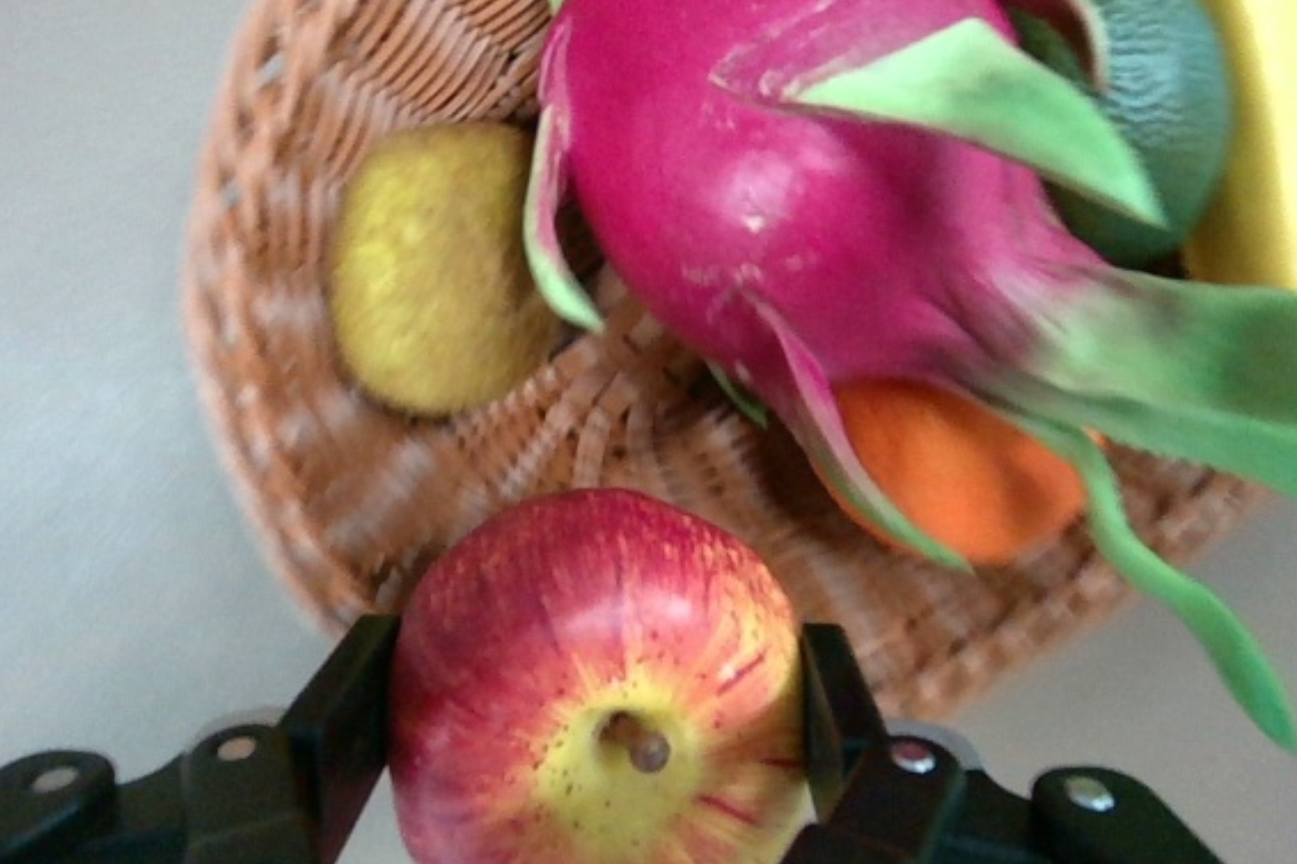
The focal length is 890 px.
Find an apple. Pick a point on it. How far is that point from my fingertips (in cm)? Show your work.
Where the fingertips would meet: pixel (599, 689), depth: about 16.4 cm
Apple: pixel (594, 688), depth: about 13.0 cm
Forward = object depth - fingertip depth = 13.0 - 16.4 = -3.4 cm
Right of the fingertips: about 0.1 cm
Down from the fingertips: about -1.3 cm
Total distance = sqrt(forward^2 + right^2 + down^2) = sqrt((-3.4)^2 + 0.1^2 + (-1.3)^2) = 3.6 cm
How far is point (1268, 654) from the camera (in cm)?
31.7
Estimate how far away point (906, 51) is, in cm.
15.0
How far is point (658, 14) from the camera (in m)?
0.164
